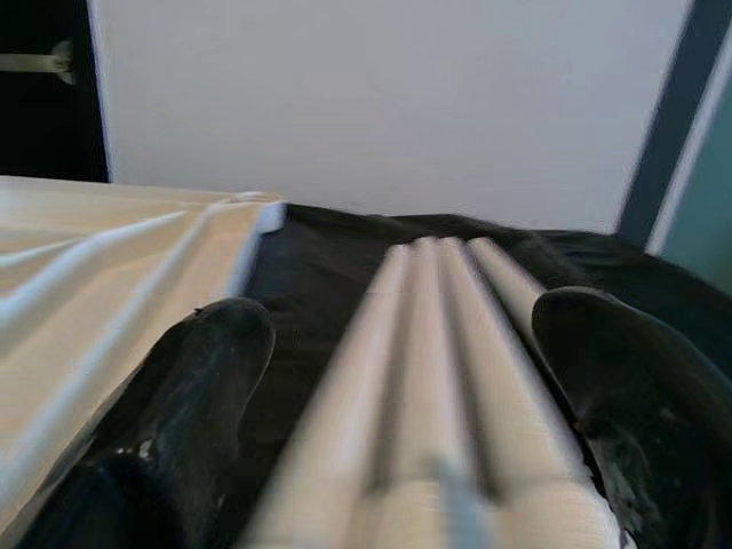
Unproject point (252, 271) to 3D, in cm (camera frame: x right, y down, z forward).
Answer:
(-9.8, 0.6, 39.4)

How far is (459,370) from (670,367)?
0.518 feet

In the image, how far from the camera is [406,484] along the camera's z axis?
0.141 metres

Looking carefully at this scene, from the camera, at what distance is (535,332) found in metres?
0.100

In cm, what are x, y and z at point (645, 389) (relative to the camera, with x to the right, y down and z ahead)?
(4.2, 1.9, 6.8)

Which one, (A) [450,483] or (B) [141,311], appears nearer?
(A) [450,483]

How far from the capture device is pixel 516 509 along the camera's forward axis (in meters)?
0.134

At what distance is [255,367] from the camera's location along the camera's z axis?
3.51 inches

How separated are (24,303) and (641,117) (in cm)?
75.9

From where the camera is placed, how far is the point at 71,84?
724 mm

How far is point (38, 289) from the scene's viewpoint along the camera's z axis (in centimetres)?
30.3

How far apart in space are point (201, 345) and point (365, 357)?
15.9cm

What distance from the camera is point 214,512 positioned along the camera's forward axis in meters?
0.070

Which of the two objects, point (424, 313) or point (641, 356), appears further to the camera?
point (424, 313)

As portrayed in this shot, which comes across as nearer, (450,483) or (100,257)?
(450,483)

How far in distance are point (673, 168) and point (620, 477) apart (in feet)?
2.559

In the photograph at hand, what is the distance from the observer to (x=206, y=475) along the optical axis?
0.217 feet

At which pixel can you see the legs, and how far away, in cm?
(446, 342), 24.4 cm
